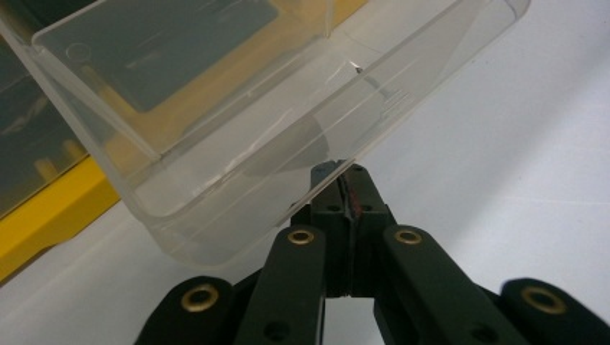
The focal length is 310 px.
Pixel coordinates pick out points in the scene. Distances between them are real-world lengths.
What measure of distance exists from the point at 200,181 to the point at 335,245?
11.2 centimetres

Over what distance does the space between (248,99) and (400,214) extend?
0.370ft

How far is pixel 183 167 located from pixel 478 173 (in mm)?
164

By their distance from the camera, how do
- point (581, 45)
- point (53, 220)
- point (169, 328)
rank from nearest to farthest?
point (169, 328)
point (53, 220)
point (581, 45)

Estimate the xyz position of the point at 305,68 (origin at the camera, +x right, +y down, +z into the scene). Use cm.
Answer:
(0.0, -6.8, 20.2)

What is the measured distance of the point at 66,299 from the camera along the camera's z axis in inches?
5.97

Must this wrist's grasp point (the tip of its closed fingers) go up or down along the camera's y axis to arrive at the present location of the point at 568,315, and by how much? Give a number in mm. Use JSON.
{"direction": "down", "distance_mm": 17}

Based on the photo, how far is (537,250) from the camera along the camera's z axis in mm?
158

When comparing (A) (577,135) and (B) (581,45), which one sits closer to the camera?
(A) (577,135)

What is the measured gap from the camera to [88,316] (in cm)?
14.9

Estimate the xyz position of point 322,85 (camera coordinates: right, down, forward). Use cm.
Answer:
(1.1, -5.5, 19.7)

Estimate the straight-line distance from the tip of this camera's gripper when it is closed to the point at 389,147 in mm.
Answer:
81

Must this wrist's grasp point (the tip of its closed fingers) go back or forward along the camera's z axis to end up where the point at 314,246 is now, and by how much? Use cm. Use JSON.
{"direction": "back", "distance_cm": 4.6}

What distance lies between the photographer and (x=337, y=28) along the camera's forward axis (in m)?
0.214

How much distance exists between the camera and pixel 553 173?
6.81 inches

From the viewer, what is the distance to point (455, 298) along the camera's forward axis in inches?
2.08

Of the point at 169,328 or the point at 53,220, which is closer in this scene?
the point at 169,328

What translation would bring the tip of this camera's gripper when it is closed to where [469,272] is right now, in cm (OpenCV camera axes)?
(7.2, 4.2, 4.1)

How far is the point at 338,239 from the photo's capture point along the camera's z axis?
0.259 ft

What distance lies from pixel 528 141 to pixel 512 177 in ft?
0.088

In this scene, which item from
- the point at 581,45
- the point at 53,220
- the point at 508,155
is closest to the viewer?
the point at 53,220

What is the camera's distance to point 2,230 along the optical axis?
0.462ft

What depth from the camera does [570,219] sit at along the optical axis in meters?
0.163

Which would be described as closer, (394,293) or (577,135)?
(394,293)

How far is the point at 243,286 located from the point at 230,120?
140 mm

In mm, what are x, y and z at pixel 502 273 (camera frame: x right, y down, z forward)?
(98, 50, 154)

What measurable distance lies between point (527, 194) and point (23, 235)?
0.821ft
